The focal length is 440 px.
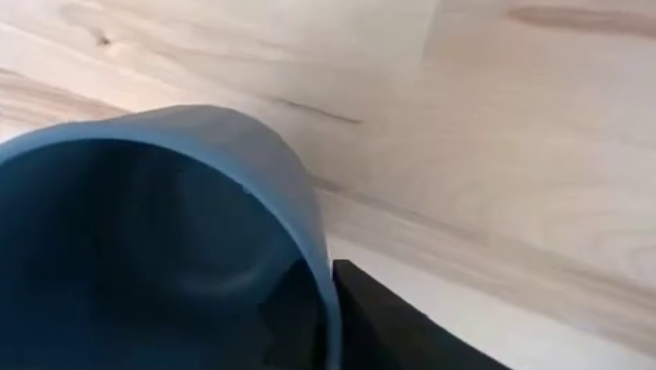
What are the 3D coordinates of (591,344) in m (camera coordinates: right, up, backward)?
(0.104, -0.063, -0.184)

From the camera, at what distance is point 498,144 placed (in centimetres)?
17.3

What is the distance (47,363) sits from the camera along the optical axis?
0.343 feet

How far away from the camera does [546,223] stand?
176 mm

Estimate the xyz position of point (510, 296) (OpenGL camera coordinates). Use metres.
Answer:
(0.074, -0.046, -0.188)

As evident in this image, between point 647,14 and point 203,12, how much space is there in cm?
15.9

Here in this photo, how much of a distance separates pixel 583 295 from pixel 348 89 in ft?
0.397

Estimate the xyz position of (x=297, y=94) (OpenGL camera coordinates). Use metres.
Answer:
(-0.013, 0.038, -0.187)

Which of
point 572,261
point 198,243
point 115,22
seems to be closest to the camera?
point 198,243

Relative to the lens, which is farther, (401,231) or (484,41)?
(401,231)

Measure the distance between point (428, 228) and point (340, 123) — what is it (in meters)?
0.057

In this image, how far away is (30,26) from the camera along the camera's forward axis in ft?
0.701

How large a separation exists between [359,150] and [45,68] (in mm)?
168

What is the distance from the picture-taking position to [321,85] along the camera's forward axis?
0.603ft

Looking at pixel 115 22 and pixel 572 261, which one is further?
pixel 115 22

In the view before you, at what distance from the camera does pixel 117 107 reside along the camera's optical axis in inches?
8.38

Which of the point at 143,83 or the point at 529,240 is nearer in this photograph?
the point at 529,240

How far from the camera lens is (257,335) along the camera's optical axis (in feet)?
0.219

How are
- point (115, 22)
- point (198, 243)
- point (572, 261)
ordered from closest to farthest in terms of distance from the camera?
point (198, 243) → point (572, 261) → point (115, 22)

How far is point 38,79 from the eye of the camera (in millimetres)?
221

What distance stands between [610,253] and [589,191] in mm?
25

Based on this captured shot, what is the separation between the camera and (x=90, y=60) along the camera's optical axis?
21.0 cm

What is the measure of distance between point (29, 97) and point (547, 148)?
0.249 meters
